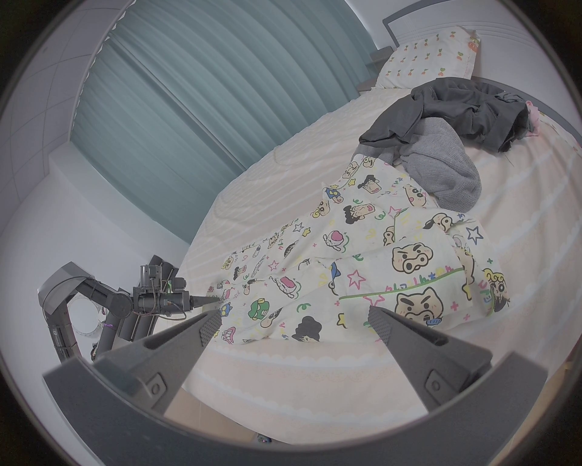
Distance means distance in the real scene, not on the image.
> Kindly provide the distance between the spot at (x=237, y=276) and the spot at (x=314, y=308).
Close to 0.279m.
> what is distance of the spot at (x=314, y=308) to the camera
0.213m, roughly.
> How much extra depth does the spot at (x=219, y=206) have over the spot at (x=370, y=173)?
About 0.799m further away.
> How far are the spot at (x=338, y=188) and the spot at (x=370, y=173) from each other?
Around 0.086m, point to point.
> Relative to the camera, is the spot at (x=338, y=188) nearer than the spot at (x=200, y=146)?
yes
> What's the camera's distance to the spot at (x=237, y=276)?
About 0.423m from the camera.
